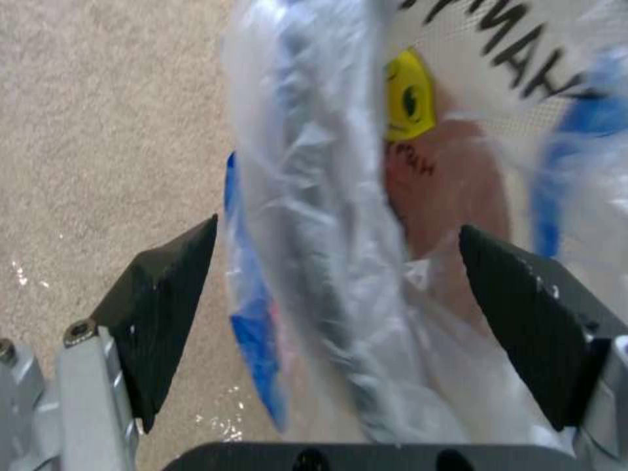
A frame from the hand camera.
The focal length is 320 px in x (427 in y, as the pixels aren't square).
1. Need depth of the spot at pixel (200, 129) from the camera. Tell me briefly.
Roughly 34.5 centimetres from the viewpoint.
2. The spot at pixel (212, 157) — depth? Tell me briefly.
Estimated at 34.5 centimetres.
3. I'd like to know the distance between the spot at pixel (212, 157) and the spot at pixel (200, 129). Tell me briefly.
Roughly 2.7 centimetres in a straight line.
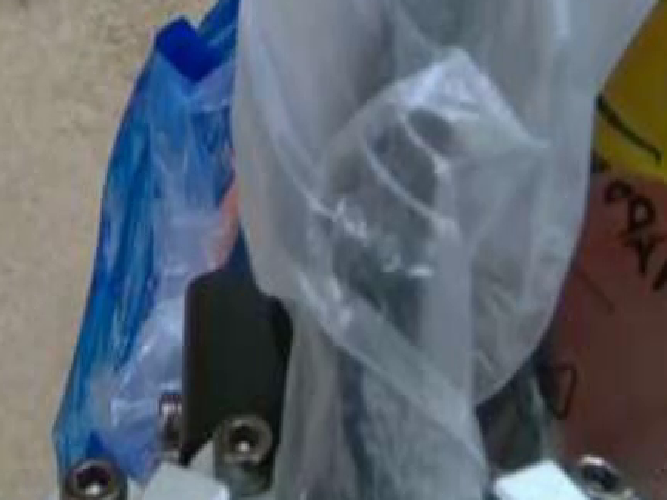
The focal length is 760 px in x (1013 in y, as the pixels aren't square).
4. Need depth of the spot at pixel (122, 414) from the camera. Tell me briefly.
Roughly 14.0 centimetres from the viewpoint.
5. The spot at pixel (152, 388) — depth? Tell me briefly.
Estimated at 13.9 centimetres.
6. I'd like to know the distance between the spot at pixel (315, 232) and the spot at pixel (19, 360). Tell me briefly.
Roughly 38.4 centimetres in a straight line.
